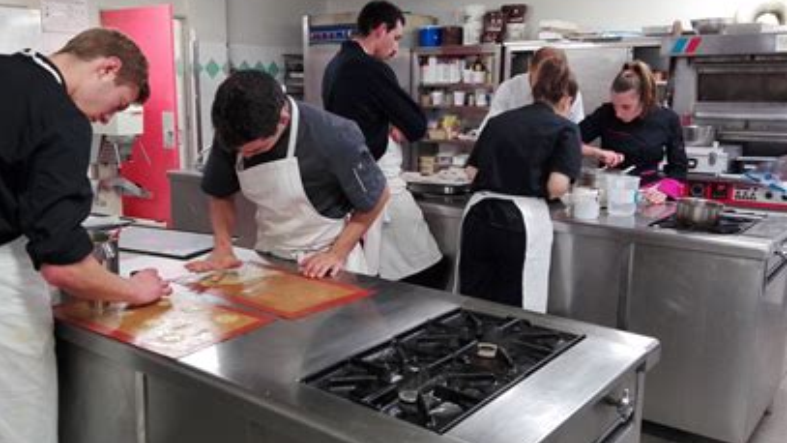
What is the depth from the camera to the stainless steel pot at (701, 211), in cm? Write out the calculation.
Edge pixels: (675, 209), (721, 216)
Real span parallel to the image plane ≈ 17.6 cm
Apparent span = √((721 − 675)² + (216 − 209)²) = 47 px
Focal length ≈ 700 px
Distance = focal length × real span ÷ apparent span = 700 × 17.6 ÷ 47 = 262.1 cm
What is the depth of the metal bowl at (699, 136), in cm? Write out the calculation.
Edge pixels: (683, 135), (714, 135)
Real span parallel to the image plane ≈ 19.7 cm
Apparent span = 714 − 683 = 31 px
Distance = focal length × real span ÷ apparent span = 700 × 19.7 ÷ 31 = 444.8 cm
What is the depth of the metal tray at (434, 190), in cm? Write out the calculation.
Edge pixels: (409, 188), (468, 190)
Real span parallel to the image plane ≈ 28.0 cm
Apparent span = √((468 − 409)² + (190 − 188)²) = 59 px
Distance = focal length × real span ÷ apparent span = 700 × 28.0 ÷ 59 = 332.2 cm
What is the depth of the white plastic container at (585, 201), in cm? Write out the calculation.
Edge pixels: (585, 187), (585, 220)
Real span parallel to the image plane ≈ 13.4 cm
Apparent span = 220 − 187 = 33 px
Distance = focal length × real span ÷ apparent span = 700 × 13.4 ÷ 33 = 284.2 cm
